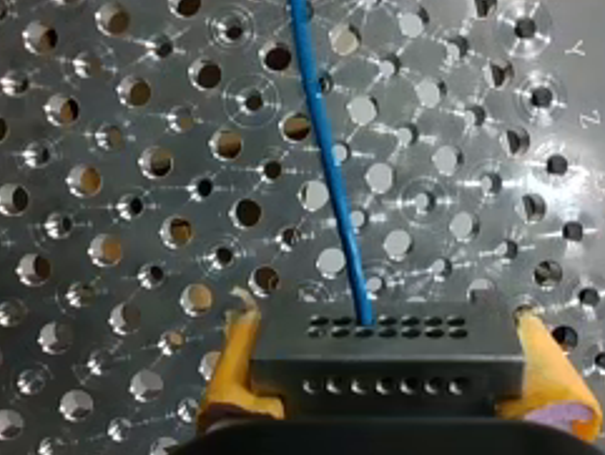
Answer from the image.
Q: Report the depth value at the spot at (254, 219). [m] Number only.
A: 0.219
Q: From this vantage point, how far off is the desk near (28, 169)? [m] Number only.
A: 0.217
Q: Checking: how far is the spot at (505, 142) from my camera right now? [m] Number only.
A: 0.214
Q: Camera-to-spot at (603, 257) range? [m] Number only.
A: 0.214
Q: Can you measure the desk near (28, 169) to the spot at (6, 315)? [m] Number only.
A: 0.041
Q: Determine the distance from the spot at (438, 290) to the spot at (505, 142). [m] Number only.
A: 0.047
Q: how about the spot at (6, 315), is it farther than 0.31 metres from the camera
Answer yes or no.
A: No
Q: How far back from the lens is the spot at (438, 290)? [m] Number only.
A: 0.216
